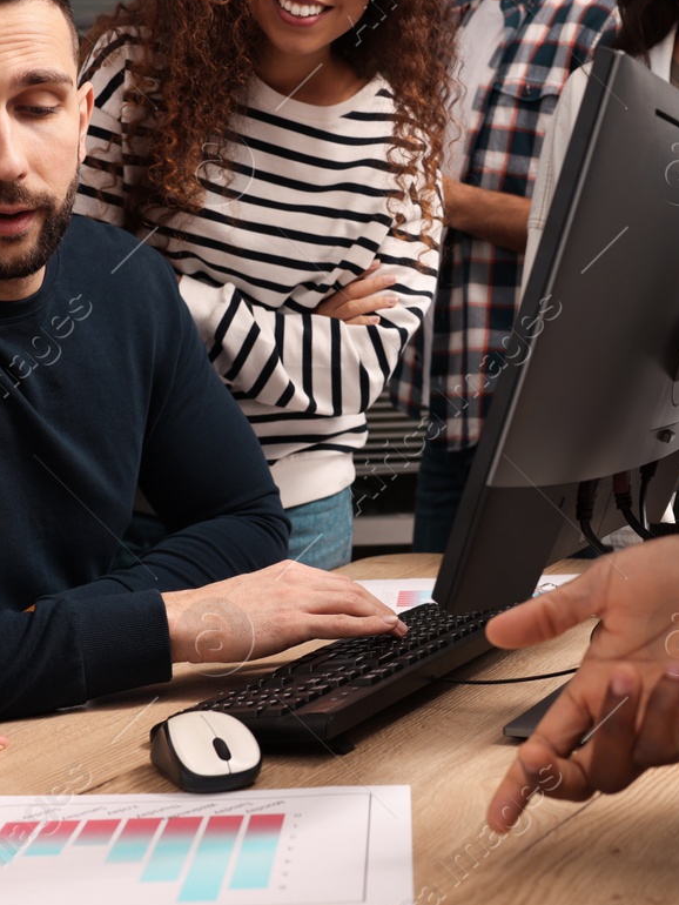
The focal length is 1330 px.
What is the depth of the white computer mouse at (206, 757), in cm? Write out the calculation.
Endpoints: (151, 753), (261, 753)
Physical size ≈ 6.7 cm
Size in the image = 261 − 151 = 110 px
Distance from the camera = focal length × physical size / size in the image = 1330 × 6.7 / 110 = 81.0 cm
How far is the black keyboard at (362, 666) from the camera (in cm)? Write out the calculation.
Endpoints: (247, 725), (499, 611)
Physical size ≈ 19.9 cm
Size in the image = √((499 − 247)² + (725 − 611)²) = 277 px
Distance from the camera = focal length × physical size / size in the image = 1330 × 19.9 / 277 = 95.5 cm
